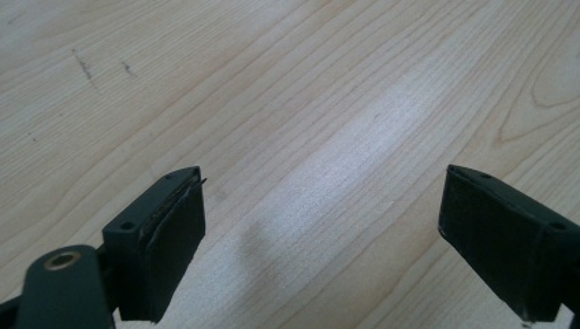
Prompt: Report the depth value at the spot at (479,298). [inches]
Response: roughly 4.6 inches

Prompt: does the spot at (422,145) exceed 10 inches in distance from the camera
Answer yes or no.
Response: no

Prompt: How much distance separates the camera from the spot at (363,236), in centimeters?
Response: roughly 13.0 centimeters

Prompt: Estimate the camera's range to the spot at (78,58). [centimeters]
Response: roughly 18.1 centimeters

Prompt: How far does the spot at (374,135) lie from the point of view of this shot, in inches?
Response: roughly 5.7 inches

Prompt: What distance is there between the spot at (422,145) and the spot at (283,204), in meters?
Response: roughly 0.072 meters

